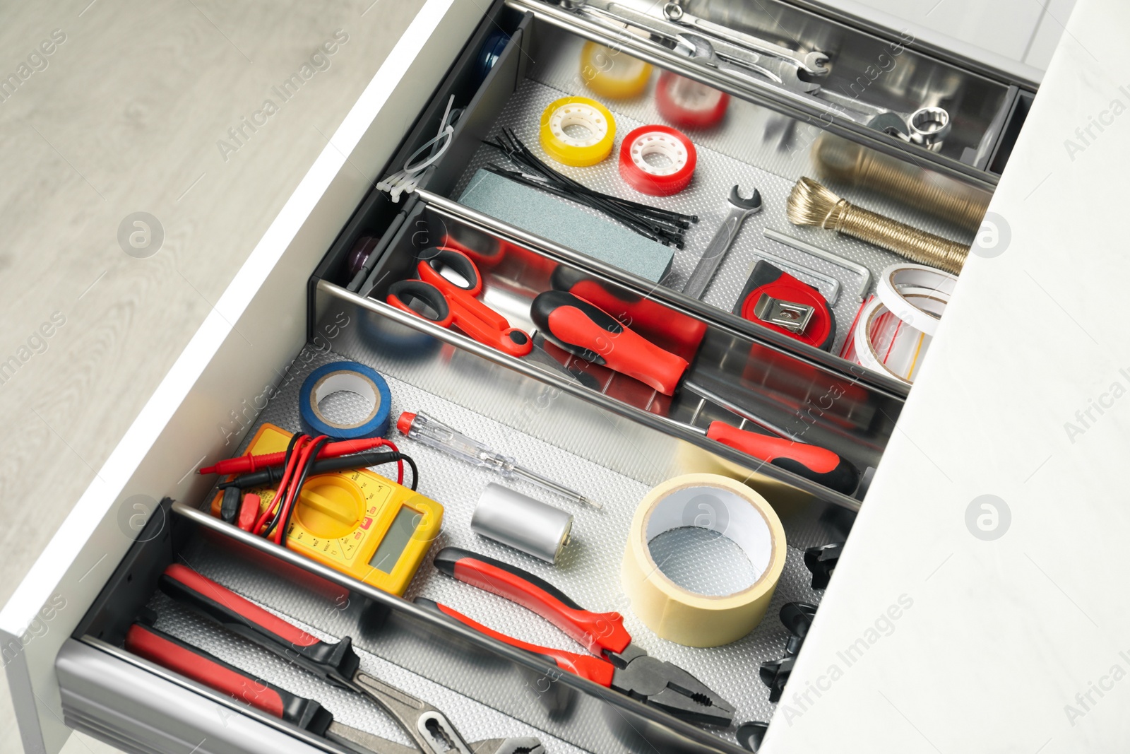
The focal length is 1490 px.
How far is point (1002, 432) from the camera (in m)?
0.62
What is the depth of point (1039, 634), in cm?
59.6
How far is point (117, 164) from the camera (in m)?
1.30
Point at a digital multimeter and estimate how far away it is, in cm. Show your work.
Pixel: (354, 519)
Opposite edges: (248, 451), (424, 555)
Size in pixels = sqrt((424 - 248)^2 + (555 - 451)^2) = 204 px
Real size ≈ 11.7 cm
Depth = focal length * real size / size in pixels = 1490 * 11.7 / 204 = 85.5 cm
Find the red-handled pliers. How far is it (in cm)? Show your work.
Pixel: (590, 633)
Opposite edges: (436, 556), (732, 721)
Size in pixels = sqrt((732 - 436)^2 + (721 - 556)^2) = 339 px
Real size ≈ 19.0 cm
Depth = focal length * real size / size in pixels = 1490 * 19.0 / 339 = 83.5 cm
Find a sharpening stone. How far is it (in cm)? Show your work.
Pixel: (568, 224)
Opposite edges: (468, 186), (669, 267)
Size in pixels = sqrt((669 - 468)^2 + (267 - 186)^2) = 217 px
Real size ≈ 14.4 cm
Depth = focal length * real size / size in pixels = 1490 * 14.4 / 217 = 98.9 cm
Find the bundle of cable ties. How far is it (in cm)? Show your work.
Pixel: (590, 198)
Opposite edges: (484, 141), (681, 237)
Size in pixels = sqrt((681 - 484)^2 + (237 - 141)^2) = 219 px
Real size ≈ 15.0 cm
Depth = focal length * real size / size in pixels = 1490 * 15.0 / 219 = 102.1 cm
